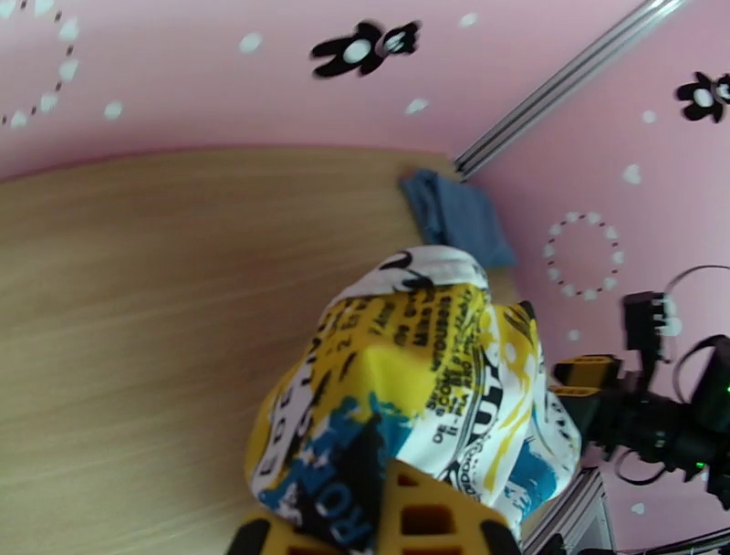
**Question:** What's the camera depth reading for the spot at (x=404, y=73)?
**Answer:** About 47.9cm.

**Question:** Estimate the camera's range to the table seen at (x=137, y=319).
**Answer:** About 33.0cm.

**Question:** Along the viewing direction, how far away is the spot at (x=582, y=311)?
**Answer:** About 65.9cm.

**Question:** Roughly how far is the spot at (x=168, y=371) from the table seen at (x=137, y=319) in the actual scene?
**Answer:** About 6.2cm.

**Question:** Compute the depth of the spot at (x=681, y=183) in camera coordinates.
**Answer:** About 45.7cm.

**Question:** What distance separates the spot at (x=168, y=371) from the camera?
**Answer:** About 32.9cm.

